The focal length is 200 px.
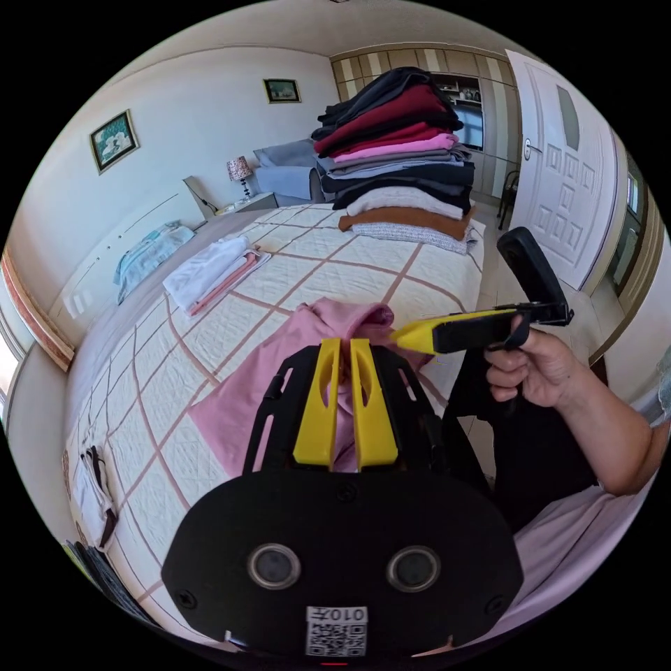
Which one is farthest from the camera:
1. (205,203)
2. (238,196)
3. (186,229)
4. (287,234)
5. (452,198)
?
(238,196)

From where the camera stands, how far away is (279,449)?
0.206 feet

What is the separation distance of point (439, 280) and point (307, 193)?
5.783ft

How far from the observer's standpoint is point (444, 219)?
36.3 cm

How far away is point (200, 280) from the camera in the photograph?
1.395 ft

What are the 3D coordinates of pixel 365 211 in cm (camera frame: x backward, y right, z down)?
(-45.9, 7.6, -35.2)

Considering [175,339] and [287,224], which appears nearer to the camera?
[175,339]

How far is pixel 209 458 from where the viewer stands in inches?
8.67

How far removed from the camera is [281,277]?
457mm

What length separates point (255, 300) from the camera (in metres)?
0.418

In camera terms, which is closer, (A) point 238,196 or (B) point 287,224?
(B) point 287,224

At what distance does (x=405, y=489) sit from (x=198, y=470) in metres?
0.318

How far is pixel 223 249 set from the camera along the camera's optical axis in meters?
0.493

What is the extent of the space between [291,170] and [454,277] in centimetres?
188.9

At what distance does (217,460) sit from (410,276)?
46.9cm

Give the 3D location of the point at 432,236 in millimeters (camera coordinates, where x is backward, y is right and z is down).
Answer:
(-408, 232, -257)

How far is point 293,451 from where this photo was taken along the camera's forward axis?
2.50 inches

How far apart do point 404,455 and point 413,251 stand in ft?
1.547

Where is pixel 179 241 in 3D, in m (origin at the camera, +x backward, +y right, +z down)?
(-1.099, -1.222, -0.774)

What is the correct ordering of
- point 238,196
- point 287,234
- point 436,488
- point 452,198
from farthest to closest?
1. point 238,196
2. point 287,234
3. point 452,198
4. point 436,488

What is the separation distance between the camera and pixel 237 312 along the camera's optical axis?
1.336 ft

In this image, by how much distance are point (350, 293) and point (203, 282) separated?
0.379m

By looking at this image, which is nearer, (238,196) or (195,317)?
(195,317)
